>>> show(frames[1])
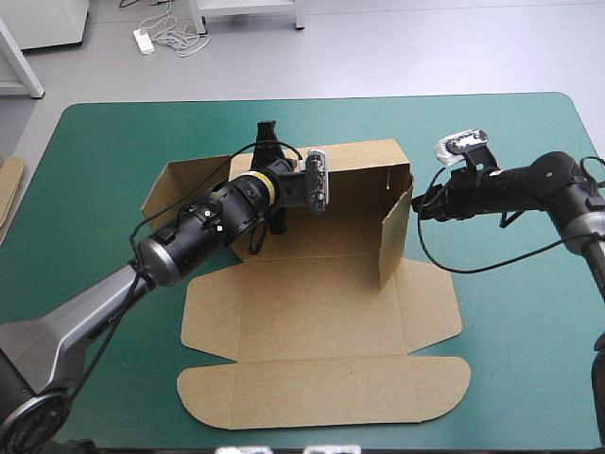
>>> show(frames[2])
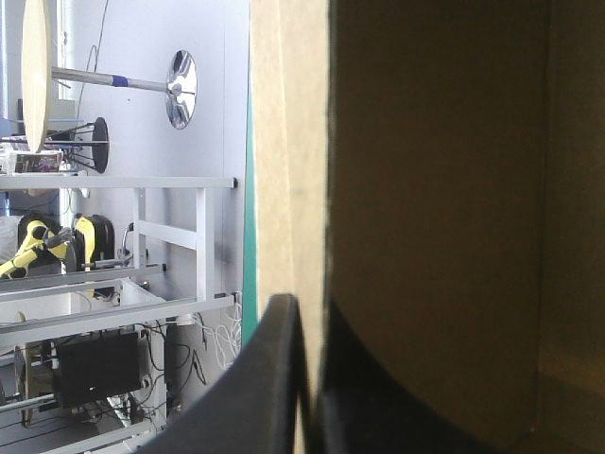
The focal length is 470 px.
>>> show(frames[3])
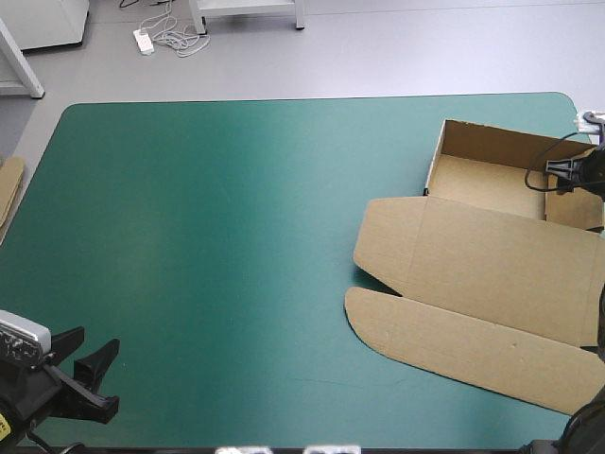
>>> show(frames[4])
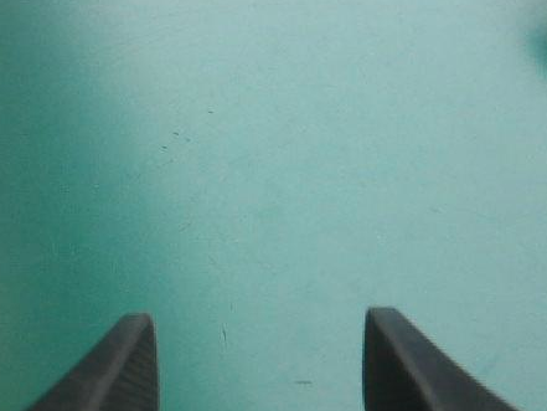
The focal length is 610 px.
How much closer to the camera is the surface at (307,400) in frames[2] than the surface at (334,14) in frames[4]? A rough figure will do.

16 inches

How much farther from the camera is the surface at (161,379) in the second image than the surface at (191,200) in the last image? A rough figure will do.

116 inches

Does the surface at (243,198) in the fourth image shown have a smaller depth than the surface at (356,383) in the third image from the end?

Nope

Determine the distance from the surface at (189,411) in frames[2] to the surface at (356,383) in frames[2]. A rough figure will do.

1 inch

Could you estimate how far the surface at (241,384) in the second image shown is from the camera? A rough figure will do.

3 inches

